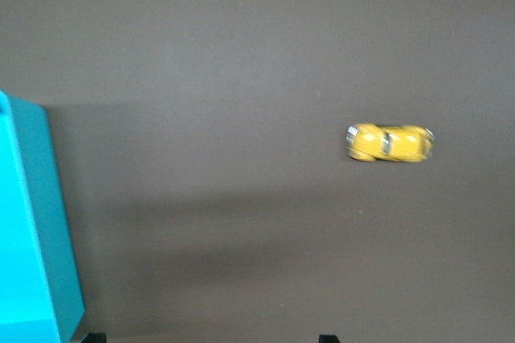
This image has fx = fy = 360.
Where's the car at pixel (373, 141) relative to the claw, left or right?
right

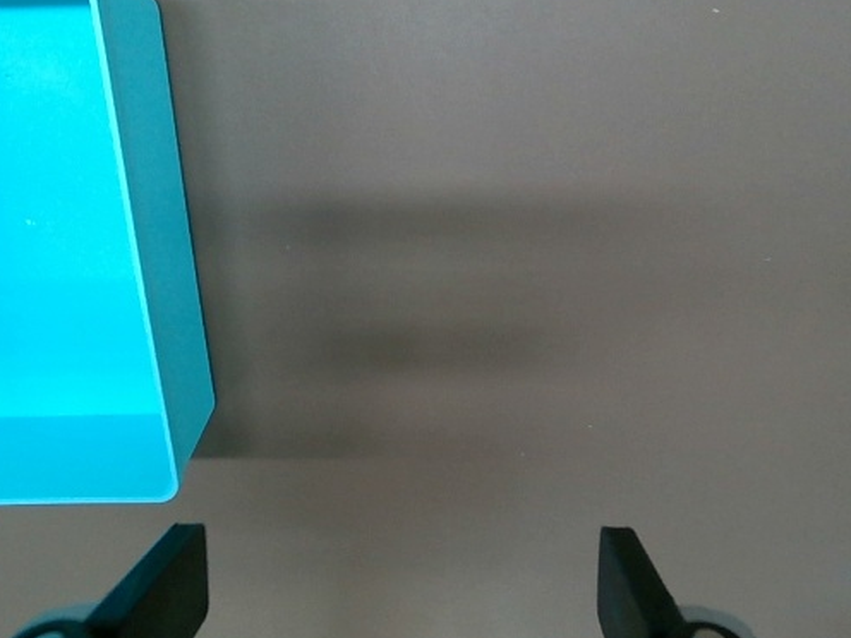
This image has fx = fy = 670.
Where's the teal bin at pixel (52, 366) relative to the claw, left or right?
left

